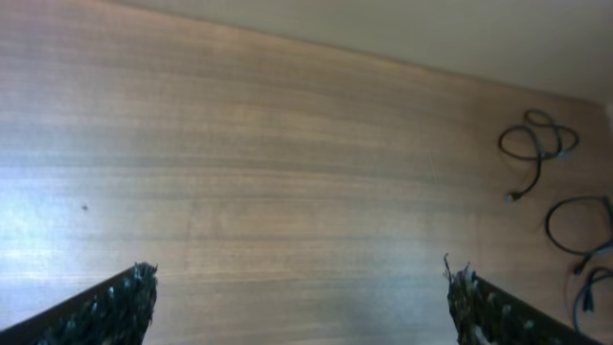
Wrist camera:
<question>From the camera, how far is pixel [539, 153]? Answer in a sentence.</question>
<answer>The z-distance from the camera to pixel [539, 153] is 65.2 cm.</answer>
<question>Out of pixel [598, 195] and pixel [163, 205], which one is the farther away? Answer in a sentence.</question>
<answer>Given pixel [598, 195] and pixel [163, 205], the farther one from the lens is pixel [598, 195].</answer>
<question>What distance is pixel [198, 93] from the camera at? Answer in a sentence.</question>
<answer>The range from the camera to pixel [198, 93] is 45.0 cm.</answer>
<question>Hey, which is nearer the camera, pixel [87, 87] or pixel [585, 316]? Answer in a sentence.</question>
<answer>Comparing pixel [87, 87] with pixel [585, 316], the nearer to the camera is pixel [87, 87].</answer>
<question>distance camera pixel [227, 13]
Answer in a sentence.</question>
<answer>The distance between the camera and pixel [227, 13] comes out to 47.2 cm.</answer>
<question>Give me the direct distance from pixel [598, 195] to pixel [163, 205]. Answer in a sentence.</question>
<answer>The 3D distance between pixel [598, 195] and pixel [163, 205] comes to 87.4 cm.</answer>
